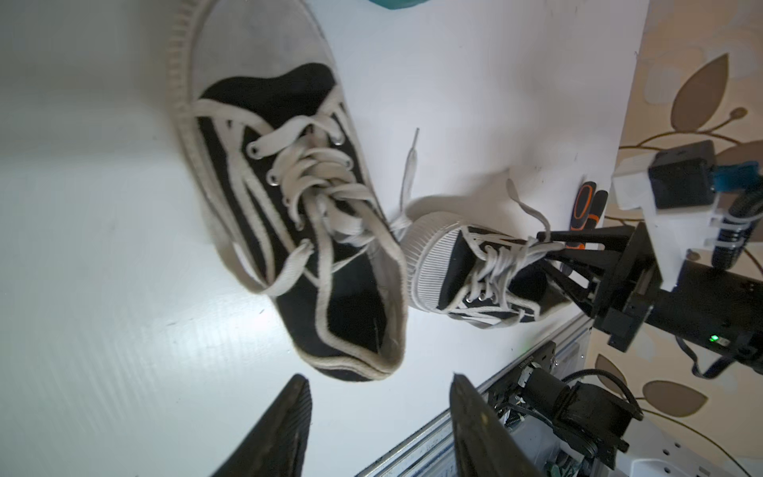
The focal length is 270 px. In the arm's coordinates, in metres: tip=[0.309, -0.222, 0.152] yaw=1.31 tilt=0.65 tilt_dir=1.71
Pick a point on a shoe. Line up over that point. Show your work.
Shoe: pixel (268, 138)
Spot straight below the gripper: (309, 308)
Offset right in the image: about -0.010 m
Offset up in the image: about 0.087 m
Image right, in the arm's axes = (cos(yaw), sin(yaw)) = (cos(1.31), sin(1.31)) = (0.258, 0.966)
Image up, in the arm's axes = (-sin(yaw), cos(yaw)) = (-0.966, 0.258)
Move = offset right * image right + offset up * image up = -0.010 * (0.258, 0.966) + 0.087 * (-0.966, 0.258) = (-0.087, 0.013) m
Target = tip + move = (0.309, -0.222) + (-0.087, 0.013) = (0.222, -0.209) m
Distance to move = sqrt((-0.087)^2 + 0.013^2) = 0.088 m
Lined up before moving (within 0.02 m)? 0.088 >= 0.02, so no
